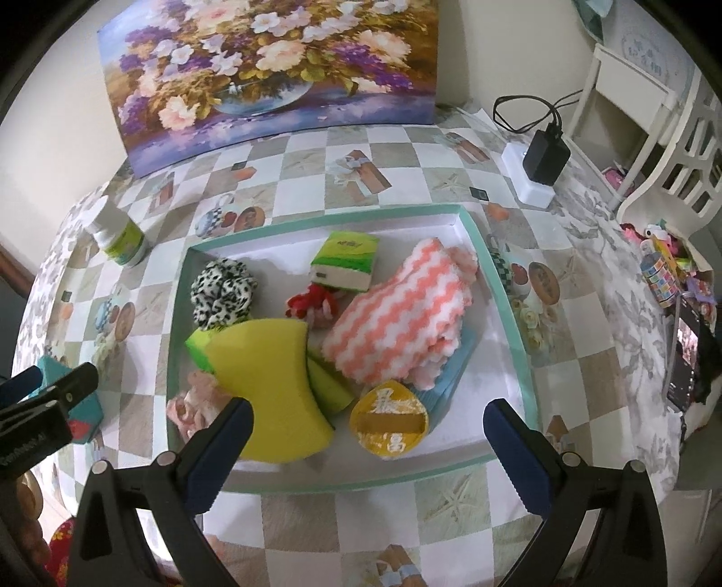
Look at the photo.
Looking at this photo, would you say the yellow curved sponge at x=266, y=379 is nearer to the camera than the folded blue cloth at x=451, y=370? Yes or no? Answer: yes
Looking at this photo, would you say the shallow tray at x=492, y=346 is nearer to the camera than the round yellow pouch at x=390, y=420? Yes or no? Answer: no
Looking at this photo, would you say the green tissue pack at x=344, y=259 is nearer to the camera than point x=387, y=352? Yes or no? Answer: no
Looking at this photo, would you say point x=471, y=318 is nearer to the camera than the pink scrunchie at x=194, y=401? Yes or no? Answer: no
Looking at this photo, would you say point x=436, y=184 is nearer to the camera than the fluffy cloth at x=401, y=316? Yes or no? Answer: no
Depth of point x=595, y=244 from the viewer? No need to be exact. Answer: about 11 inches
